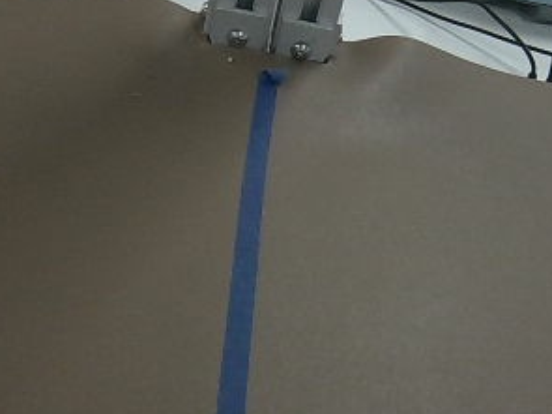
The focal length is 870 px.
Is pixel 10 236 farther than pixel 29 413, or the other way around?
pixel 10 236

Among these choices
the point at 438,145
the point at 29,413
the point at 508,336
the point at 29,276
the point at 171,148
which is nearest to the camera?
the point at 29,413

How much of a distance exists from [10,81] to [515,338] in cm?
25.0

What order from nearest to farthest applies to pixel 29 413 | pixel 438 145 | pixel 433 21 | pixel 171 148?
pixel 29 413
pixel 171 148
pixel 438 145
pixel 433 21

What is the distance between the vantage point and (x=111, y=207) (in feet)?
1.178

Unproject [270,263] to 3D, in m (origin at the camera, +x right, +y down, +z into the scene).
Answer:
(-0.002, 0.023, 0.354)

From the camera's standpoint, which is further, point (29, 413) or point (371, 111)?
point (371, 111)

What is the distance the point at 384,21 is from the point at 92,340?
0.449 meters

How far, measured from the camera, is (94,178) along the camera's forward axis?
369 mm

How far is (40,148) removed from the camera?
375 mm

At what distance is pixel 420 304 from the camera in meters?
0.354

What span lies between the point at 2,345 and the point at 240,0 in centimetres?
20.6

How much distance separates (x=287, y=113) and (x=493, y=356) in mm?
153

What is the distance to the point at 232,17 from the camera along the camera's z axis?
429 mm

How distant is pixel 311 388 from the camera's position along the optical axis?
317 millimetres

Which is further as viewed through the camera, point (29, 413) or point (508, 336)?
point (508, 336)

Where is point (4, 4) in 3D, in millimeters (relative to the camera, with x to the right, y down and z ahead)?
(-136, -102, 440)

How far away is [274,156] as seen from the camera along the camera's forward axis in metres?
0.398

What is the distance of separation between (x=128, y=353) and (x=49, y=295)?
0.038 m

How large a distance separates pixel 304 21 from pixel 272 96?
0.042m

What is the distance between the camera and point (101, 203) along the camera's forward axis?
0.360m

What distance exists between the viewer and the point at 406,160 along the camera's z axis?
41.4cm

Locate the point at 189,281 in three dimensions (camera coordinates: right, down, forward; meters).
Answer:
(-0.033, 0.029, 0.341)
